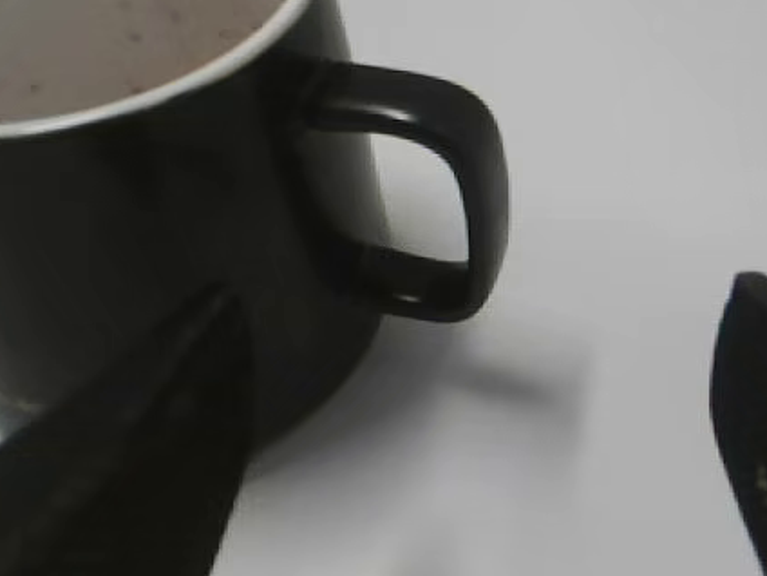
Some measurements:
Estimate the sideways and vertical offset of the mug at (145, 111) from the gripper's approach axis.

left: 1.8 inches / up: 1.2 inches

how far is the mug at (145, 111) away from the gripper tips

approx 2.3 inches

